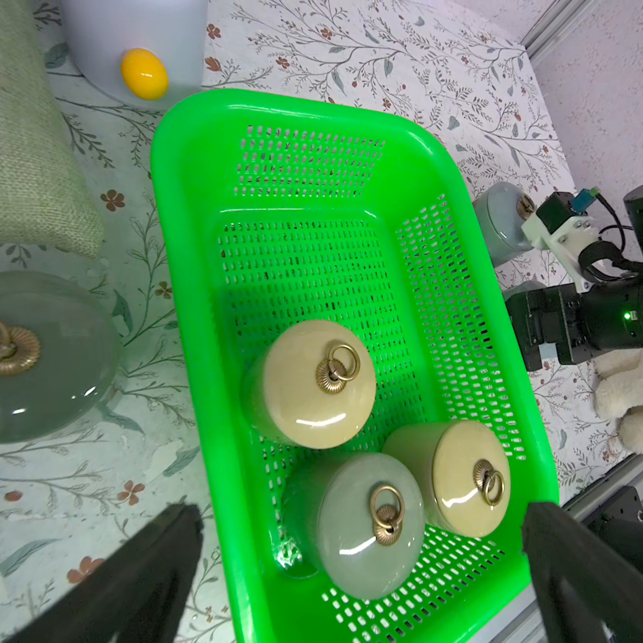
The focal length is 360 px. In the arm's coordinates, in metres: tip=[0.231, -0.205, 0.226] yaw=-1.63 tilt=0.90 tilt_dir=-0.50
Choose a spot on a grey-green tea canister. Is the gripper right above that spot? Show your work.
Grey-green tea canister: pixel (351, 501)
Spot straight below the gripper: (239, 471)
Gap right in the picture ~ 0.054 m
Gap up in the picture ~ -0.014 m
Picture right, in the arm's axes = (cos(yaw), sin(yaw)) = (cos(-1.63), sin(-1.63)) = (-0.059, -0.998)
Picture up, in the arm's axes = (-sin(yaw), cos(yaw)) = (0.998, -0.059)
Move = gap right * picture right + gap up * picture up = 0.054 * (-0.059, -0.998) + (-0.014) * (0.998, -0.059) = (-0.017, -0.053) m
New position = tip + move = (0.231, -0.205) + (-0.017, -0.053) = (0.214, -0.258) m
Length of the move = sqrt((-0.017)**2 + (-0.053)**2) = 0.056 m
Lined up (within 0.02 m)? 0.056 >= 0.02, so no
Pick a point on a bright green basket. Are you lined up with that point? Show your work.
Bright green basket: pixel (316, 204)
Spot straight below the gripper: (239, 471)
Gap right in the picture ~ 0.046 m
Gap up in the picture ~ 0.234 m
Picture right, in the arm's axes = (cos(yaw), sin(yaw)) = (cos(-1.63), sin(-1.63)) = (-0.059, -0.998)
Picture up, in the arm's axes = (-sin(yaw), cos(yaw)) = (0.998, -0.059)
Move = gap right * picture right + gap up * picture up = 0.046 * (-0.059, -0.998) + 0.234 * (0.998, -0.059) = (0.231, -0.060) m
New position = tip + move = (0.231, -0.205) + (0.231, -0.060) = (0.462, -0.265) m
Length of the move = sqrt(0.231**2 + (-0.060)**2) = 0.239 m
Lined up (within 0.02 m)? 0.239 >= 0.02, so no
